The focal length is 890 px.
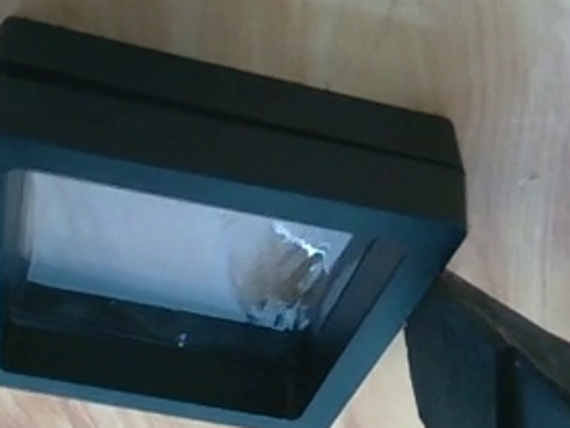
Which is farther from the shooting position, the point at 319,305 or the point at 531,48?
the point at 319,305

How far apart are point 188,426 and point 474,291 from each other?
10.8 centimetres

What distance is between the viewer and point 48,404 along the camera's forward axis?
0.688 feet

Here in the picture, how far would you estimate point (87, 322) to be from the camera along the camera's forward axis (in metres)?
0.159

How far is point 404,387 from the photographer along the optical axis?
193mm

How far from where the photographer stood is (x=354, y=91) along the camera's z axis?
12.9 centimetres

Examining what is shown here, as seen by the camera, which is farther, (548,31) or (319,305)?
(319,305)

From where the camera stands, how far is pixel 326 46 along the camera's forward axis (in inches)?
4.83

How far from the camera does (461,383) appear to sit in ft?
0.375

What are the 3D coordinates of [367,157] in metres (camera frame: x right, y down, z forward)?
(0.011, -0.008, 0.123)

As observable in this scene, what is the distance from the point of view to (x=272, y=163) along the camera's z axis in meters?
0.117

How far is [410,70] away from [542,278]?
5.4 cm

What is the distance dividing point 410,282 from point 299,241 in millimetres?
20

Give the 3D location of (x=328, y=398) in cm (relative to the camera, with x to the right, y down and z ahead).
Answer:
(0.7, 3.2, 15.9)

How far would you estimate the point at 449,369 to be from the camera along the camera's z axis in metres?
0.120

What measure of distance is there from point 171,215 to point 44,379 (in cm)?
4.2

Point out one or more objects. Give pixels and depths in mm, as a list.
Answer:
- black box [212,254]: 147 mm
